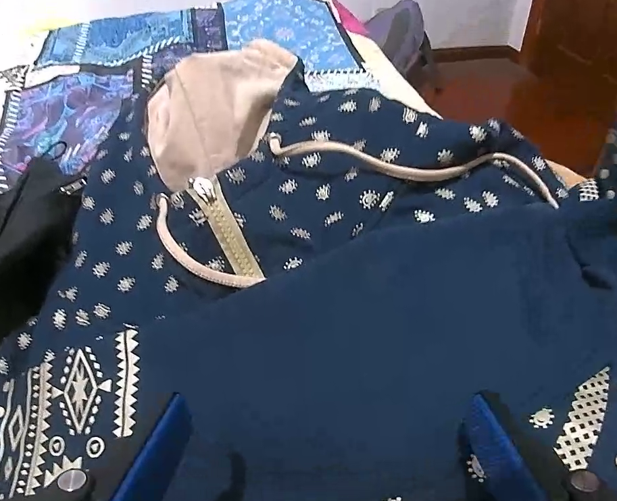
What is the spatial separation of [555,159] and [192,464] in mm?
1523

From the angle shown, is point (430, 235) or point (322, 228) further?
point (322, 228)

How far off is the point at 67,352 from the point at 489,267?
0.776ft

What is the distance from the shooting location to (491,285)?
0.180 meters

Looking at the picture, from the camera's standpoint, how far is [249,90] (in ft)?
0.929

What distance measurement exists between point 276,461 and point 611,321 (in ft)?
0.544

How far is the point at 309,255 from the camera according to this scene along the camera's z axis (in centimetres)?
23.4

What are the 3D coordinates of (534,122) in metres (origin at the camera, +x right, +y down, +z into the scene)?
(0.897, -0.537, 1.445)

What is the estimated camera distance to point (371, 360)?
0.169 m

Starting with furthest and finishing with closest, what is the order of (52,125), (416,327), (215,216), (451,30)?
(451,30) > (52,125) > (215,216) > (416,327)

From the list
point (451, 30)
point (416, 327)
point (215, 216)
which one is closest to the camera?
point (416, 327)

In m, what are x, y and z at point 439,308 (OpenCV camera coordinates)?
(0.059, 0.025, 0.179)

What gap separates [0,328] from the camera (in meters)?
0.225

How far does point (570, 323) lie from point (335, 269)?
0.119 m

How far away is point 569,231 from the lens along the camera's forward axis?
0.194 metres

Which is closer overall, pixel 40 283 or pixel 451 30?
pixel 40 283

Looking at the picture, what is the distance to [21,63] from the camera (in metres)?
0.464

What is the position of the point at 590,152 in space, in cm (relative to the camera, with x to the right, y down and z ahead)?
(109.0, -41.0, 132.4)

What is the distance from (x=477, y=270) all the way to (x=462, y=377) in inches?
2.26

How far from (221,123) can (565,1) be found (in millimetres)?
2016

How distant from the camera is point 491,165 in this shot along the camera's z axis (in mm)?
251

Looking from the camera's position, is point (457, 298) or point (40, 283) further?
point (40, 283)

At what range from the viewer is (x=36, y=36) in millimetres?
520
